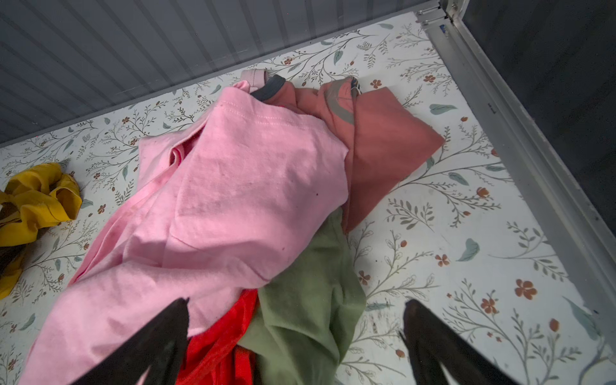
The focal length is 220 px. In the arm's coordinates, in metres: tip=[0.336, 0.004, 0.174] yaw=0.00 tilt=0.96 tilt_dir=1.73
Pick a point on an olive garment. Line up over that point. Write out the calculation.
Olive garment: pixel (306, 300)
Spot straight below the gripper: (320, 308)
Offset right in the image ≈ -0.011 m
Offset up in the image ≈ 0.005 m
Image right, in the arm's axes = (cos(yaw), sin(yaw)) = (cos(0.00), sin(0.00)) = (1.000, 0.000)
Image up, in the arm's axes = (-sin(yaw), cos(yaw)) = (0.000, 1.000)
Move = offset right * image right + offset up * image up = -0.011 * (1.000, 0.000) + 0.005 * (0.000, 1.000) = (-0.011, 0.005) m
Target = tip + move = (0.336, 0.004) + (-0.011, 0.005) = (0.325, 0.009) m
Distance to move = sqrt((-0.011)^2 + 0.005^2) = 0.012 m
Lined up before the move (within 0.02 m)? 0.012 < 0.02, so yes
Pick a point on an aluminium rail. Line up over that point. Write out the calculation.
Aluminium rail: pixel (533, 159)
Spot straight below the gripper: (320, 308)
Offset right in the image ≈ 0.259 m
Offset up in the image ≈ 0.147 m
Image right, in the arm's axes = (cos(yaw), sin(yaw)) = (cos(0.00), sin(0.00)) = (1.000, 0.000)
Image up, in the arm's axes = (-sin(yaw), cos(yaw)) = (0.000, 1.000)
Move = offset right * image right + offset up * image up = 0.259 * (1.000, 0.000) + 0.147 * (0.000, 1.000) = (0.259, 0.147) m
Target = tip + move = (0.336, 0.004) + (0.259, 0.147) = (0.595, 0.151) m
Distance to move = sqrt(0.259^2 + 0.147^2) = 0.298 m
Lined up before the move (within 0.02 m)? 0.298 >= 0.02, so no
